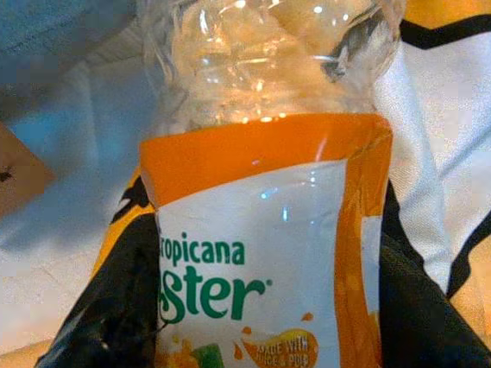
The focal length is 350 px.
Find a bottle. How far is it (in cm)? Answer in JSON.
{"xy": [267, 155], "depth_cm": 6.0}
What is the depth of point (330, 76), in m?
0.07
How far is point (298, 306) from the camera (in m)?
0.06
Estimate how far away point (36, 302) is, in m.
0.15
